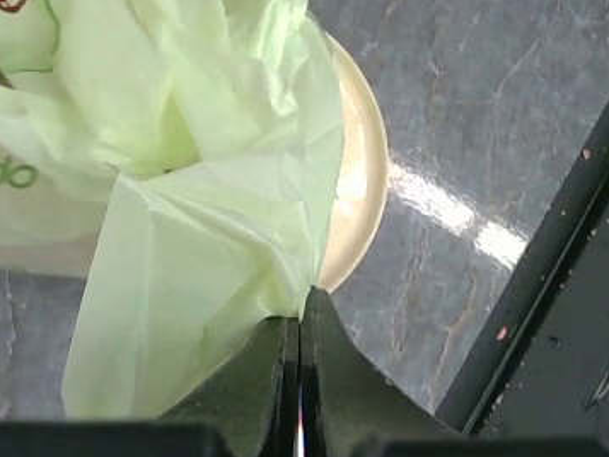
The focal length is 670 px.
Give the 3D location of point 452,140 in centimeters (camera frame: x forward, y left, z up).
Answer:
(44.8, -10.0, 5.9)

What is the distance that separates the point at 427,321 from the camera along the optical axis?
17.63 inches

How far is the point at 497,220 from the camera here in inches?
17.92

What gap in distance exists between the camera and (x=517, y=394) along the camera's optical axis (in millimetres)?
459

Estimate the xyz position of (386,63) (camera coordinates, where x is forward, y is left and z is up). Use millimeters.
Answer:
(438, -54, 108)

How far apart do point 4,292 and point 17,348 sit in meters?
0.04

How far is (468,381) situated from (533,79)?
0.696ft

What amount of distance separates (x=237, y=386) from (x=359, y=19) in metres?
0.38

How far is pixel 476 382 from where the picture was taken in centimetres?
45.9

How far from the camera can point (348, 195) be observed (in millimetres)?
427

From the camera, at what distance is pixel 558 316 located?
0.46m

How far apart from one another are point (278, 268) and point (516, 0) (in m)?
0.39

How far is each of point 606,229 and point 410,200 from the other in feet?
0.48

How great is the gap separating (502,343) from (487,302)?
0.03 metres

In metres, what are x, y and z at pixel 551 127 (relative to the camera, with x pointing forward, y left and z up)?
(0.461, -0.171, 0.070)

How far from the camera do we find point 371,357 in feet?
1.45

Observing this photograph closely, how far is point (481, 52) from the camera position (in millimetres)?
450

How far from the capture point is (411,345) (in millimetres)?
446
